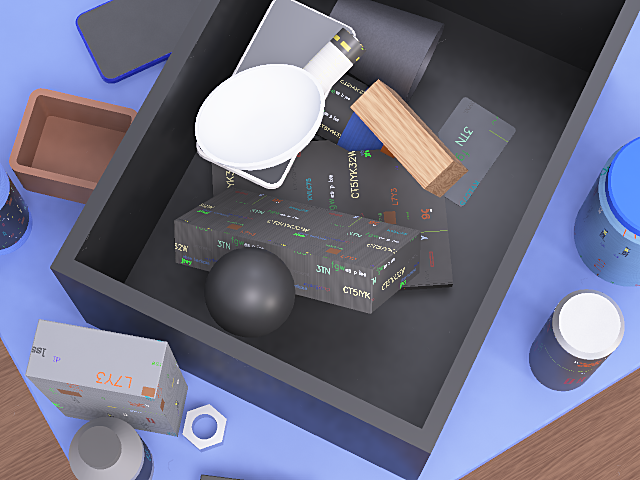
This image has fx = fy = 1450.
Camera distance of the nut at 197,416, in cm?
116.0 centimetres
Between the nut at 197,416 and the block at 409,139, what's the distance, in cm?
27.8 centimetres
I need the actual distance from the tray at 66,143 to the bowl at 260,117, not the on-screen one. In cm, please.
20.6 centimetres
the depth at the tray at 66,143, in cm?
124.0 centimetres
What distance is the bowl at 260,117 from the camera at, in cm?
112.5 centimetres
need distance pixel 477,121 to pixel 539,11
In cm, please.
10.8 centimetres
